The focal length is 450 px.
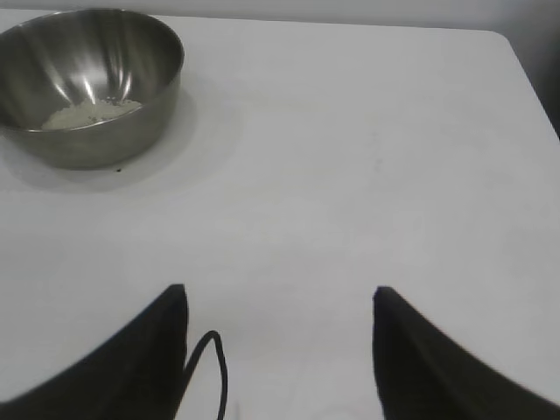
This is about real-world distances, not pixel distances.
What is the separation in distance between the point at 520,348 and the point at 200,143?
14.04 inches

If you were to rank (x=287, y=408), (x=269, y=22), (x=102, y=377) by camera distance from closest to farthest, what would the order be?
1. (x=102, y=377)
2. (x=287, y=408)
3. (x=269, y=22)

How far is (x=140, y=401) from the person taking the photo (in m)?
0.085

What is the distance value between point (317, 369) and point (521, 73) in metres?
0.483

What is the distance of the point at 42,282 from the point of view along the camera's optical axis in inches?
14.85

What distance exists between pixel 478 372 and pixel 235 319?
0.292 metres

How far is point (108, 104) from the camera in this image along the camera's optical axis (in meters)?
0.541

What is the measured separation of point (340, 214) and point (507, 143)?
0.218 meters

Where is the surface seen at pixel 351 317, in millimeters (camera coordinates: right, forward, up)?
(55, 360, -93)

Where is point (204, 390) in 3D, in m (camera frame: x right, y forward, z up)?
(-0.056, 0.321, -0.135)

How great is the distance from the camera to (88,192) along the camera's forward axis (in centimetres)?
44.5

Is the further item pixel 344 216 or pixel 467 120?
pixel 467 120

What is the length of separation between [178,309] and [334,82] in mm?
505

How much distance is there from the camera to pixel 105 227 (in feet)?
1.364

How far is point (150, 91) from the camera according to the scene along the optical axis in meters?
0.540

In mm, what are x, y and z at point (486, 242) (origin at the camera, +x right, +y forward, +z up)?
(185, 410, -39)

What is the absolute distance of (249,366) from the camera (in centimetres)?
33.3

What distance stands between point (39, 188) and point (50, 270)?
10.4cm

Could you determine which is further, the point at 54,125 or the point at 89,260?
the point at 54,125

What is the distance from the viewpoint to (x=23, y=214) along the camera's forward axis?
1.394ft

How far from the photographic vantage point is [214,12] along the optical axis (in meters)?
0.728

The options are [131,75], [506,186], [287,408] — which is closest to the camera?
[287,408]

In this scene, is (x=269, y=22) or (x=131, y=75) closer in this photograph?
(x=131, y=75)
